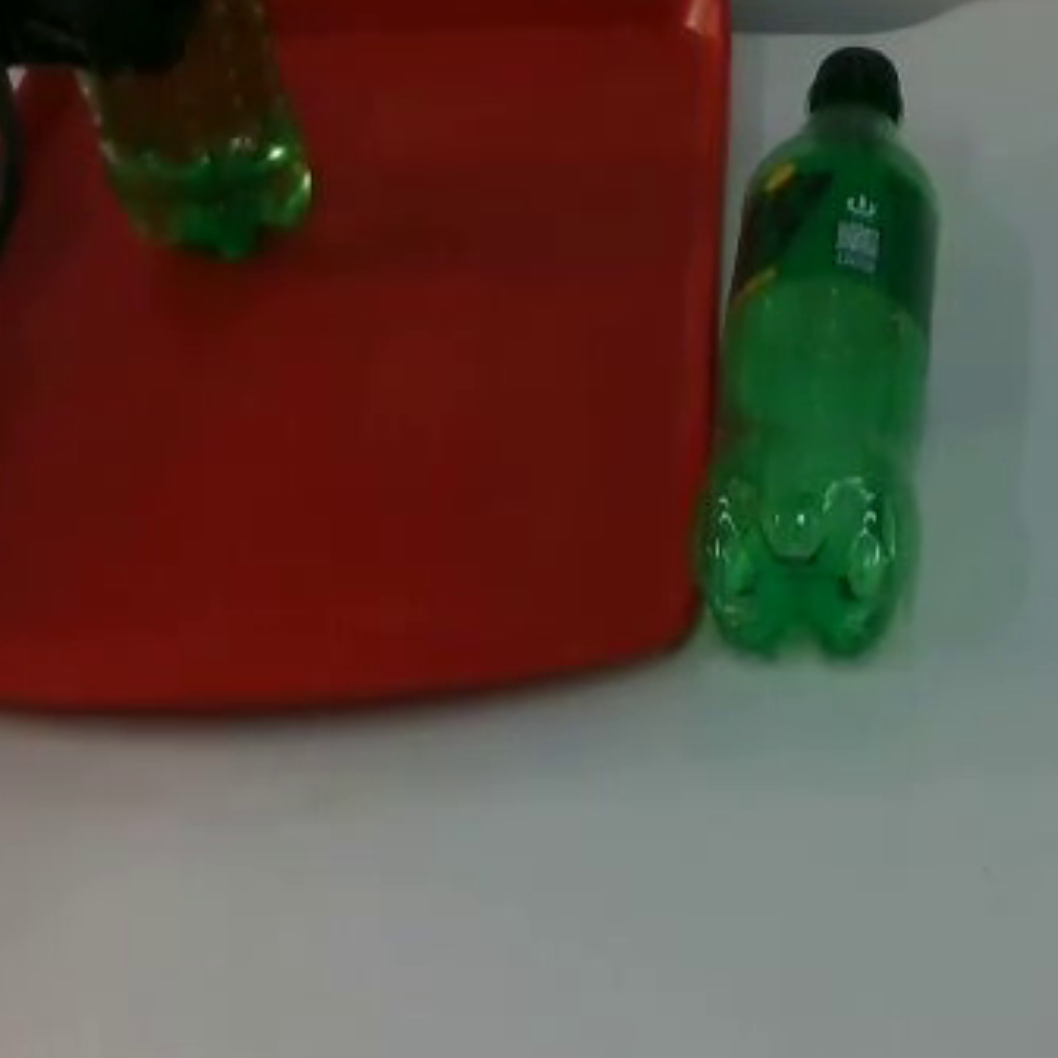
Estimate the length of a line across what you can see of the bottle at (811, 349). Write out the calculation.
Actual size ≈ 5.6 cm
Edge pixels: (726, 344), (926, 358)
Size in the image = √((926 - 726)² + (358 - 344)²) = 200 px
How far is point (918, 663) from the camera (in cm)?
51.3
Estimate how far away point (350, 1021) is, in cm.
45.1
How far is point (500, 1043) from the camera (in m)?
0.445
